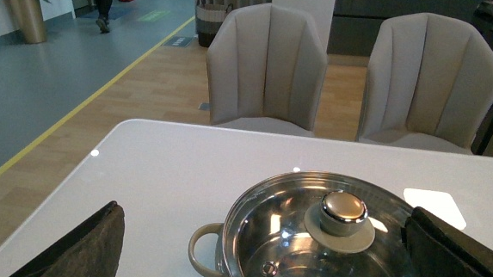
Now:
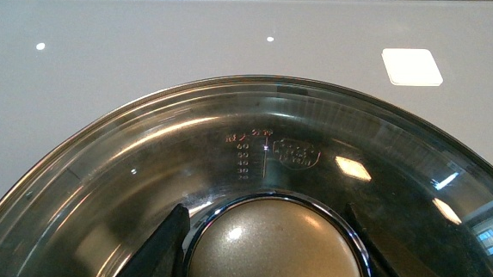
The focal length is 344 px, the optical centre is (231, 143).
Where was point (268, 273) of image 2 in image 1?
[342, 204]
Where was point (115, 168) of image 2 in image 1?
[268, 200]
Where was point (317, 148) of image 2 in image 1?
hidden
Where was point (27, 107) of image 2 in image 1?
[173, 184]
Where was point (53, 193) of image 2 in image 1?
[250, 203]
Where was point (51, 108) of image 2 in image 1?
[188, 186]
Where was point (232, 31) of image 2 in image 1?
[294, 155]
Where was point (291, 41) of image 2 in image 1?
[330, 165]
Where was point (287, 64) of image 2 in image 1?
hidden
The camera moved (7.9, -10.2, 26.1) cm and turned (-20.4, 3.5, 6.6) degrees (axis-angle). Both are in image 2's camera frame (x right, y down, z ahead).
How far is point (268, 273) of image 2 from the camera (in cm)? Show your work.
In image 1: (342, 204)
Lens distortion: small
With the camera's turn undone = (342, 204) rotated by (20.4, -3.5, -6.6) degrees = (319, 69)
Disparity in y = 69 - 273 = -204 px
Pixels from centre = 69 - 143 = -74 px
Depth = (focal length × move down - pixels from centre × move ahead) / disparity = (344 × (-10.2) - (-74) × 26.1) / (-204) = (-3508.8 - (-1931.4)) / (-204) = -1577.4 / (-204) = 7.7 cm
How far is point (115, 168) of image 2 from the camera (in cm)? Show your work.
In image 1: (268, 200)
Lens distortion: small
With the camera's turn undone = (268, 200) rotated by (20.4, -3.5, -6.6) degrees = (246, 73)
Disparity in x = 246 - 115 = 131 px
Pixels from centre = 246 - 231 = 15 px
Depth = (focal length × move right - pixels from centre × move ahead) / disparity = (344 × 7.9 - 15 × 26.1) / 131 = (2717.6 - 391.5) / 131 = 2326.1 / 131 = 17.8 cm
